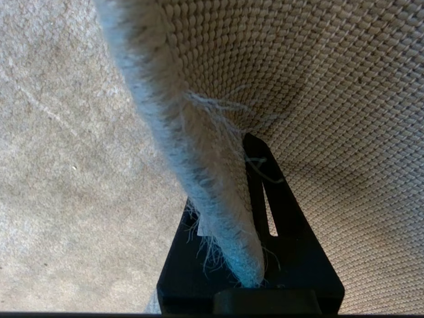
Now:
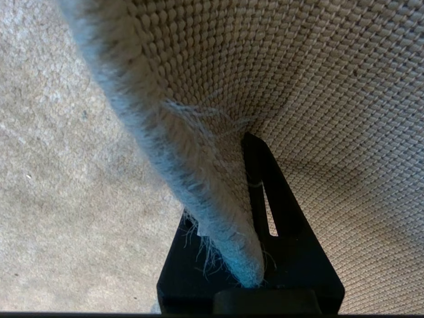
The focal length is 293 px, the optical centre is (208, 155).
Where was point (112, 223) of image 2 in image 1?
[147, 218]
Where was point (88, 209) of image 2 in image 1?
[126, 203]
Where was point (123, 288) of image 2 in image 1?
[147, 283]
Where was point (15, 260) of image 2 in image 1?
[46, 250]
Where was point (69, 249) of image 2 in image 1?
[101, 241]
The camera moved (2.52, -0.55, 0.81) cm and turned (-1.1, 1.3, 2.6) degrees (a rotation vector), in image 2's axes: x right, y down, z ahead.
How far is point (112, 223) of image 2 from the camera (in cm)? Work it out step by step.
Match in image 1: (147, 218)
Lens distortion: small
With the camera's turn undone = (147, 218) rotated by (1.1, -1.3, -2.6) degrees = (143, 215)
Disparity in x = 143 - 112 = 31 px
Pixels from centre = 143 - 208 = -65 px
Depth = (focal length · move right - pixels from centre · move ahead) / disparity = (293 · 2.52 - (-65) · 0.81) / 31 = (738.36 - (-52.65)) / 31 = 791.01 / 31 = 25.5 cm
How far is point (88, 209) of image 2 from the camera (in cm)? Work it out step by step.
Match in image 1: (126, 203)
Lens distortion: small
With the camera's turn undone = (126, 203) rotated by (1.1, -1.3, -2.6) degrees = (121, 201)
Disparity in x = 121 - 88 = 33 px
Pixels from centre = 121 - 208 = -87 px
Depth = (focal length · move right - pixels from centre · move ahead) / disparity = (293 · 2.52 - (-87) · 0.81) / 33 = (738.36 - (-70.47)) / 33 = 808.83 / 33 = 24.5 cm
